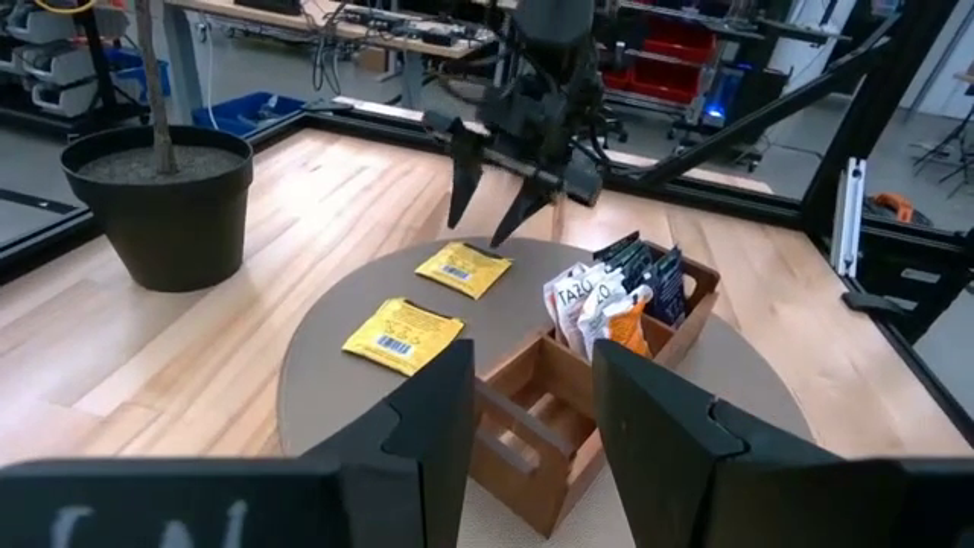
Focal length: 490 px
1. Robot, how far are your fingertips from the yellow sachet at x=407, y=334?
Around 27.1 cm, I'd say.
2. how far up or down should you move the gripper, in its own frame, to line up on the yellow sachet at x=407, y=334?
The gripper should go 11.0 cm down.
